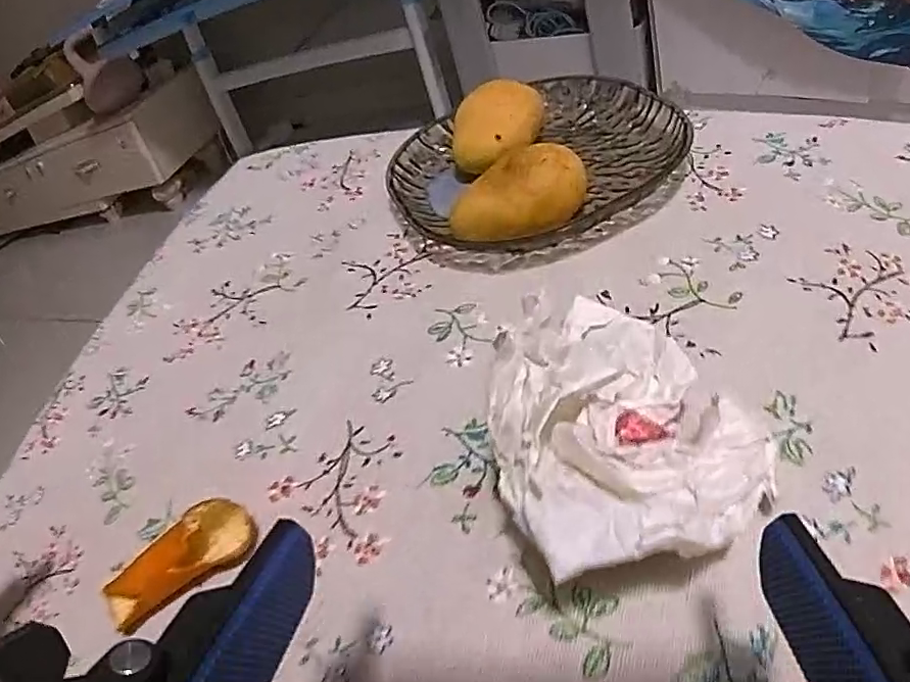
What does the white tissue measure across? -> ~6.5cm.
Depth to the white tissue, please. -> ~14.3cm.
